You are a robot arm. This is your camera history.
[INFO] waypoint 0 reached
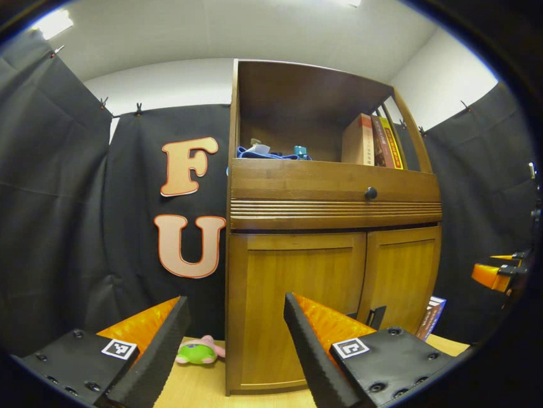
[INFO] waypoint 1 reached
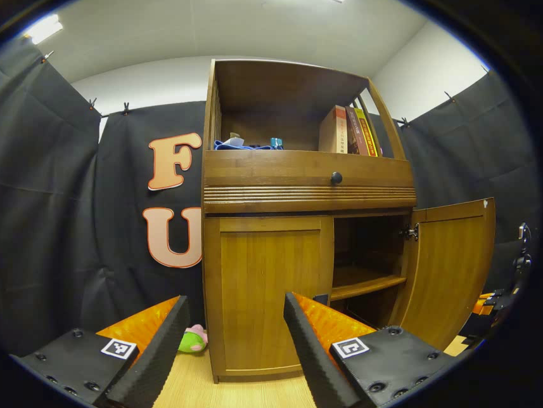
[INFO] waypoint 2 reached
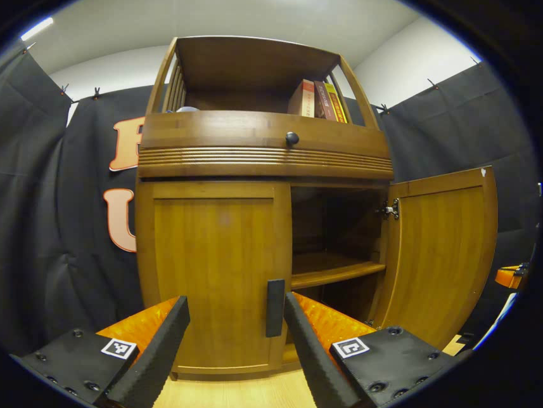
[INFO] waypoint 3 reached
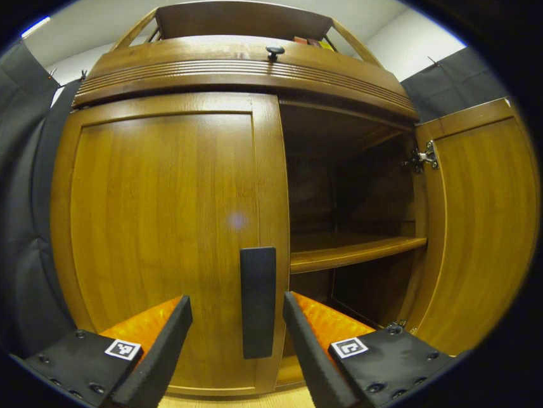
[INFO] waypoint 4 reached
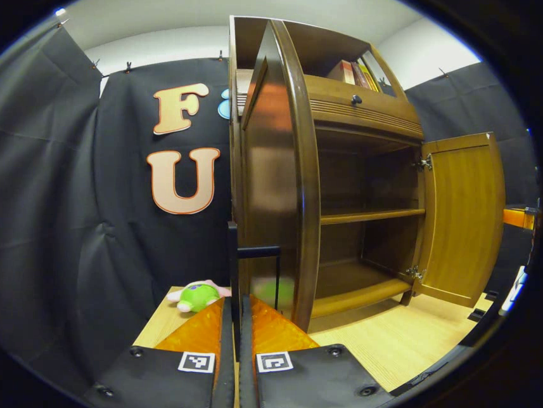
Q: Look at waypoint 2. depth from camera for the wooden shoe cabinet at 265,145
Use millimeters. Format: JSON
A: {"answer_mm": 350}
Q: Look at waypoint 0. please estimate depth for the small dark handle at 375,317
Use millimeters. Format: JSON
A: {"answer_mm": 343}
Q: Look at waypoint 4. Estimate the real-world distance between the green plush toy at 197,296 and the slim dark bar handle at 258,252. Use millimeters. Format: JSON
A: {"answer_mm": 550}
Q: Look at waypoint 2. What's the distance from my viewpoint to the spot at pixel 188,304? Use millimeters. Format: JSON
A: {"answer_mm": 301}
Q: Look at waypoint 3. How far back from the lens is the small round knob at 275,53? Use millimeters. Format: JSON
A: {"answer_mm": 201}
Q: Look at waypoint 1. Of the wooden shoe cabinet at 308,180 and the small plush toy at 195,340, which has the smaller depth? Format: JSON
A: {"answer": "wooden shoe cabinet"}
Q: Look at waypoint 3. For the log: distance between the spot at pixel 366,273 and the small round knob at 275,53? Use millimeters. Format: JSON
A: {"answer_mm": 525}
